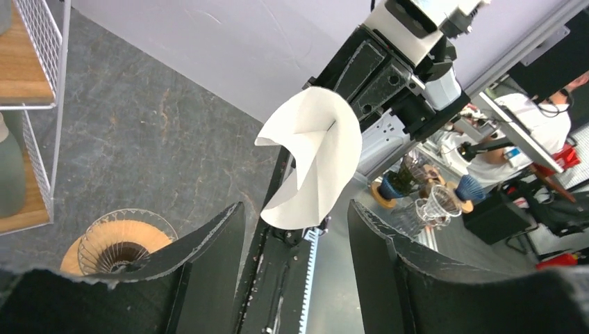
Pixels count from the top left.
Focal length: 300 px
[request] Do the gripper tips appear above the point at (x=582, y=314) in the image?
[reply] yes
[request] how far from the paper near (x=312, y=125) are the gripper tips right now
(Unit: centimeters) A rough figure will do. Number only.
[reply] 6
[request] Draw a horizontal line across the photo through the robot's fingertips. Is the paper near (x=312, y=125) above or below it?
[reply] above
